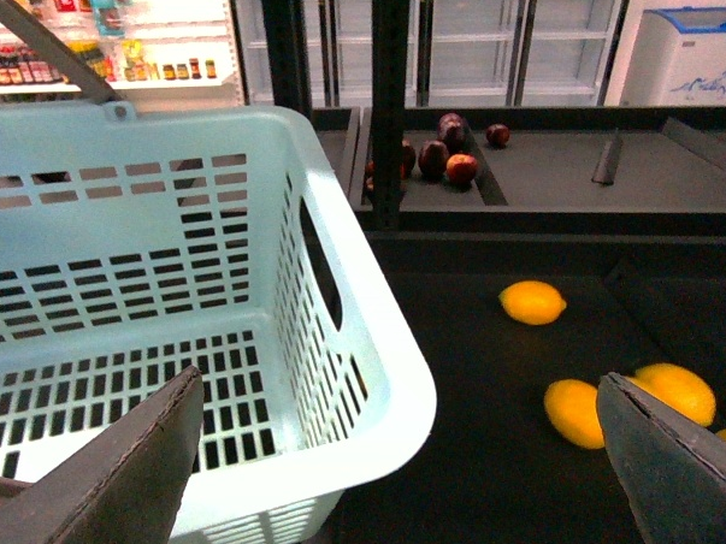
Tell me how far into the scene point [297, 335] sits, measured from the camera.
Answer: around 0.338 metres
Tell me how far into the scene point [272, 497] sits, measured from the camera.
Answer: around 0.151 metres
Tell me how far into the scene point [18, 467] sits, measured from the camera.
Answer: around 0.337 metres
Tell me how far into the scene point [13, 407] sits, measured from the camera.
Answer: around 0.375 metres
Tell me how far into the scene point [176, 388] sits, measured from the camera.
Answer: around 0.088 metres
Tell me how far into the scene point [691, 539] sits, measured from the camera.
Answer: around 0.075 metres
